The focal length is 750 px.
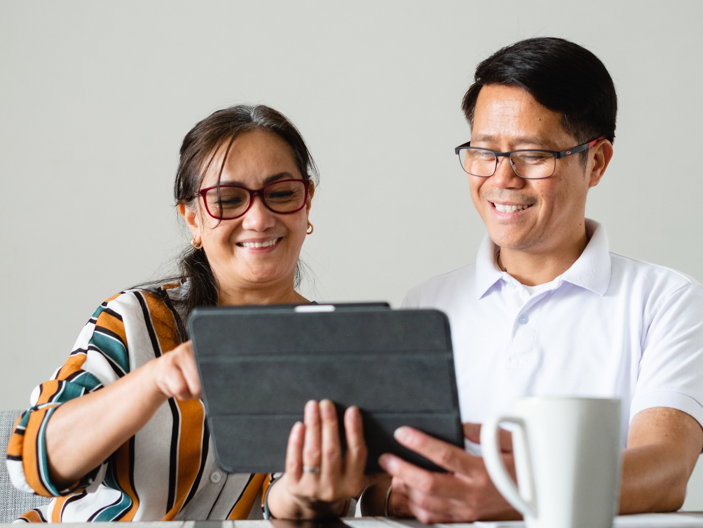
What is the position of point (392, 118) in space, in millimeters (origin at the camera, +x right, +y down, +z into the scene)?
(170, -600, 3082)

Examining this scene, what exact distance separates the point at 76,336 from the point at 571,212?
2158 mm

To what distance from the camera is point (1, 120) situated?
10.0ft

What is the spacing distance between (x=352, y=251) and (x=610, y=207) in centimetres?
106

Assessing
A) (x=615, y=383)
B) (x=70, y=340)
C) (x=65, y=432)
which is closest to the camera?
(x=65, y=432)

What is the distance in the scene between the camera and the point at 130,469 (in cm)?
132

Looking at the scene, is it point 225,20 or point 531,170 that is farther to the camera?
point 225,20

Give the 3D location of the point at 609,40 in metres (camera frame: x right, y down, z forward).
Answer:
(1.07, -0.92, 3.07)

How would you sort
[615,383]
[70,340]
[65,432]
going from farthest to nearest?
1. [70,340]
2. [615,383]
3. [65,432]

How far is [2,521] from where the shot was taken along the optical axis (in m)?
1.57

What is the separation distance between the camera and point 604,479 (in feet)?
2.36

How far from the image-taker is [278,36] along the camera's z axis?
313cm

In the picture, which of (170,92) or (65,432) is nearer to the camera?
(65,432)

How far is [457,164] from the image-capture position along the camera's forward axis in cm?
306

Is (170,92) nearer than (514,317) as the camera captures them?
No

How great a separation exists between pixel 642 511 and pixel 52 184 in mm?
2642

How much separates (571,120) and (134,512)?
3.57 ft

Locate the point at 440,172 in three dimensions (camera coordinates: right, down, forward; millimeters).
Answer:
(365, -377, 3052)

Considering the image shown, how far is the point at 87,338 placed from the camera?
4.47ft

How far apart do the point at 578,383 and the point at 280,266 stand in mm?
623

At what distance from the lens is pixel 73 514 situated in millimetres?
1386

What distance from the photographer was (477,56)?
3.10 meters

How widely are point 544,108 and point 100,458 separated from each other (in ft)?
3.30
